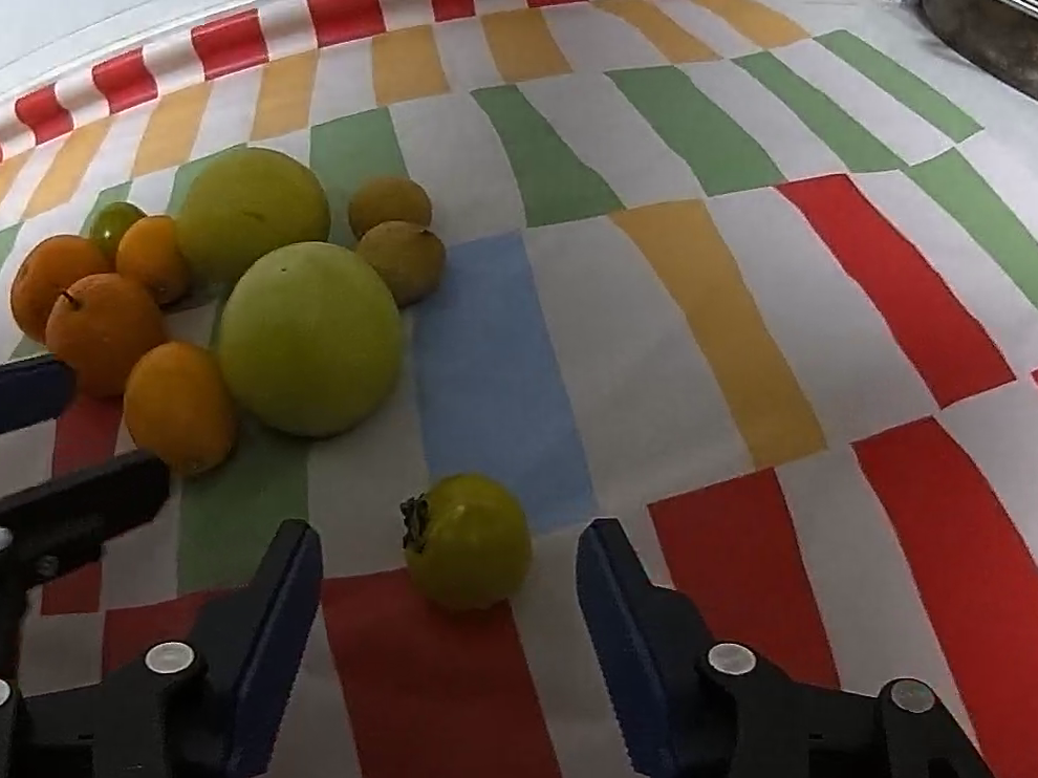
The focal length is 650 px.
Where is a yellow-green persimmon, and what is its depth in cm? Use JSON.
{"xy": [469, 539], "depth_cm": 12.3}
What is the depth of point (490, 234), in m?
0.219
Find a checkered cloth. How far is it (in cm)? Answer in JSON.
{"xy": [912, 374], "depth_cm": 15.5}
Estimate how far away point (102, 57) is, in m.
0.341
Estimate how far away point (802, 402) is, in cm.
15.7
